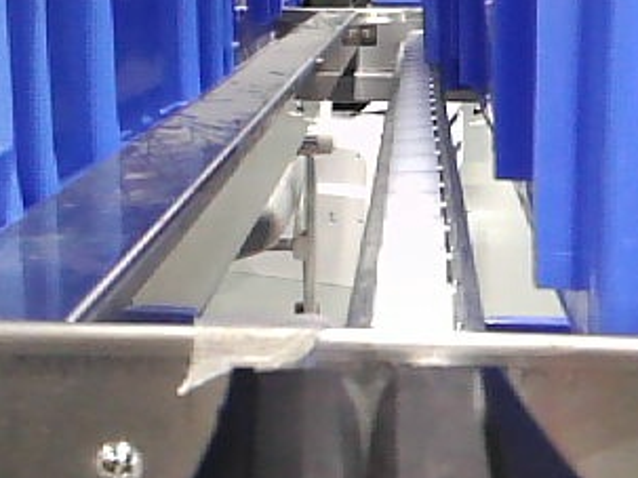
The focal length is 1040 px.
Q1. Quick one: depth of the spot at pixel (420, 476)?
[A] 47 millimetres [B] 91 millimetres
A1. B

Q2. dist the spot at pixel (544, 114) to the spot at pixel (620, 213)?
[A] 29 millimetres [B] 46 millimetres [C] 73 millimetres [D] 18 millimetres
A2. B

Q3. Find how much deeper the spot at pixel (544, 114) is than the spot at pixel (121, 337) in this image.
[A] 41 millimetres [B] 79 millimetres
A3. A

Q4. Say which is nearer to the lens: the spot at pixel (620, 213) or the spot at pixel (104, 133).
[A] the spot at pixel (104, 133) [B] the spot at pixel (620, 213)
A4. B

Q5. From where this photo was taken, how far away is the spot at pixel (262, 335)?
[A] 1462 millimetres [B] 216 millimetres [C] 409 millimetres [D] 773 millimetres
A5. B

Q6. Checking: how far is the spot at pixel (53, 415) from my camera right now?
[A] 330 millimetres [B] 514 millimetres [C] 211 millimetres [D] 803 millimetres
A6. C

